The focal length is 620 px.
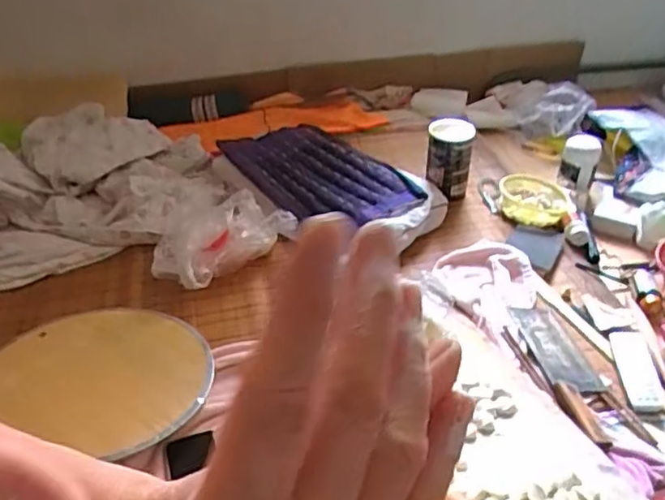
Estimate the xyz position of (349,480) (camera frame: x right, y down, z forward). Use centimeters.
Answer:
(0.4, 5.8, 15.6)

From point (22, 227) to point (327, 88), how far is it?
1.162m

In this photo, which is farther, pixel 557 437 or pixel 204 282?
pixel 204 282

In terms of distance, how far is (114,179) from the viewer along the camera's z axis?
1.487 m

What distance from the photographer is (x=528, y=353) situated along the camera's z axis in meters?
1.042

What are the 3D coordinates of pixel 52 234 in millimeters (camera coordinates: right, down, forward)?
(-618, -33, 1375)

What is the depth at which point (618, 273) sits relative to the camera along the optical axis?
1.345 metres

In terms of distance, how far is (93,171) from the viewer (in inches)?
60.96

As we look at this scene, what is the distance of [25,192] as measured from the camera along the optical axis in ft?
4.693

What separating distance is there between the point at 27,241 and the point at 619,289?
127.7 cm

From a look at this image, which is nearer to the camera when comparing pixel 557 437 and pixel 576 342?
pixel 557 437

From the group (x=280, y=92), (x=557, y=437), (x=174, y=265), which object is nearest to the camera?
(x=557, y=437)

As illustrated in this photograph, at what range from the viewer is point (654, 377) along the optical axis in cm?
100.0

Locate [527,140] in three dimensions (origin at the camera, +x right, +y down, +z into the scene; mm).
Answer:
(593, -332, 1898)

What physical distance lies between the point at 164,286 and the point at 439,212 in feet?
2.025

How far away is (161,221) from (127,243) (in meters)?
0.086

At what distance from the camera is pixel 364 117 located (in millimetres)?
1987

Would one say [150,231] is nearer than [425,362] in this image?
No

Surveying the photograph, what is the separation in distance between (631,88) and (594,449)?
6.148ft

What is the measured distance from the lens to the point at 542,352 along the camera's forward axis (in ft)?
3.398

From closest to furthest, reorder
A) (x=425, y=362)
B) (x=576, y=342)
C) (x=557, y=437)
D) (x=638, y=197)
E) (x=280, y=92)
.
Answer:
(x=425, y=362) → (x=557, y=437) → (x=576, y=342) → (x=638, y=197) → (x=280, y=92)

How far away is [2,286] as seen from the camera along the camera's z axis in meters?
1.274

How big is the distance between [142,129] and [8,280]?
0.552m
